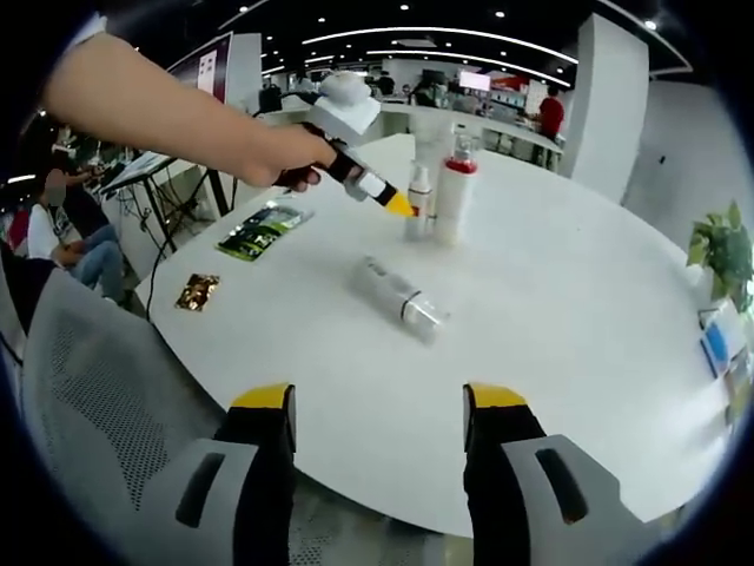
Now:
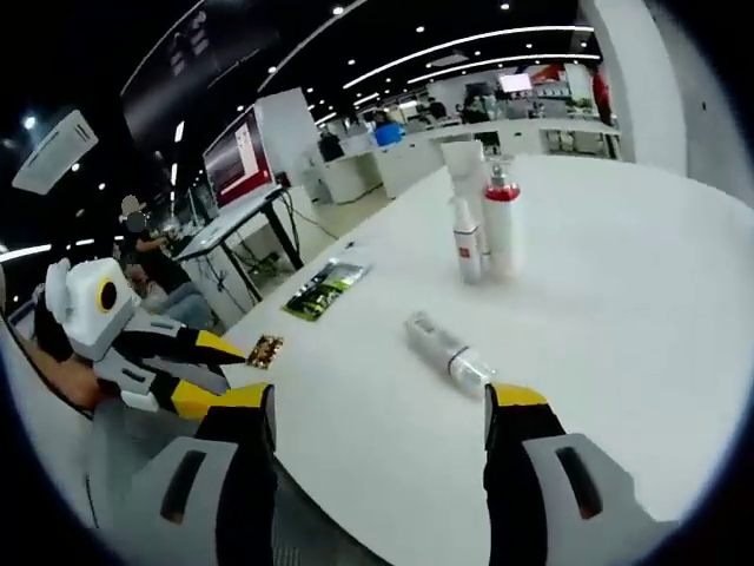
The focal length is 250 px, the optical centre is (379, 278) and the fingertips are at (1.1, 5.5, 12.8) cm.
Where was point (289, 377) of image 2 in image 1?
[228, 315]
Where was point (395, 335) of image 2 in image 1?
[342, 278]
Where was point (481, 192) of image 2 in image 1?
[441, 161]
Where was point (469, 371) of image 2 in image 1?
[422, 316]
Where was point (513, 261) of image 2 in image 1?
[458, 228]
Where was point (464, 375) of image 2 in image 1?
[418, 319]
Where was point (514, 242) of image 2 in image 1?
[462, 212]
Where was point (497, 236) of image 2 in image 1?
[448, 203]
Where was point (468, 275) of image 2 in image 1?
[413, 232]
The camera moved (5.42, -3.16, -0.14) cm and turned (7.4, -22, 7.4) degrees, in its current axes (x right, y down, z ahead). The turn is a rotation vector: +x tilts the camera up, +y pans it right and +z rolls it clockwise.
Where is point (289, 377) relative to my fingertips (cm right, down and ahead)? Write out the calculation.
In image 1: (228, 315)
Lens distortion: too large to triangulate
Depth ≈ 29.1 cm
Right of the camera ≈ -11.7 cm
Down from the camera ≈ 12.9 cm
Offset = (right, down, depth) - fingertips = (-11.7, 12.9, 29.1) - (1.1, 5.5, 12.8) = (-12.8, 7.4, 16.3) cm
Would closing now pinch that exact spot? no
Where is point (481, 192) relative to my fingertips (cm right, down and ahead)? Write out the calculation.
In image 1: (441, 161)
Lens distortion: too large to triangulate
Depth ≈ 26.5 cm
Right of the camera ≈ 12.0 cm
Down from the camera ≈ -10.1 cm
Offset = (right, down, depth) - fingertips = (12.0, -10.1, 26.5) - (1.1, 5.5, 12.8) = (10.9, -15.6, 13.7) cm
Would closing now pinch that exact spot? no
